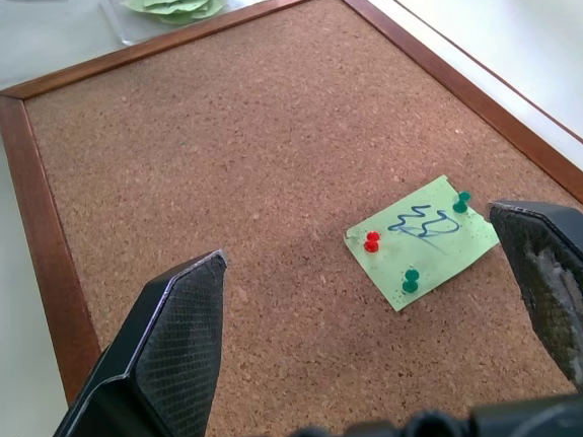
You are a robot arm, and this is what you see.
- Width across the green note at <436, 240>, please. Tell me briefly.
- Probably around 51 mm.
- Calculate the distance from the red pushpin at <370, 245> to the green pushpin at <460, 207>. Answer in a sentence.
- I get 58 mm.
- Let me know the depth of the red pushpin at <370, 245>. Tell me briefly.
- 211 mm or so.
- What's the range from the camera to the green pushpin at <460, 207>? Tell me briefly.
- Close to 224 mm.
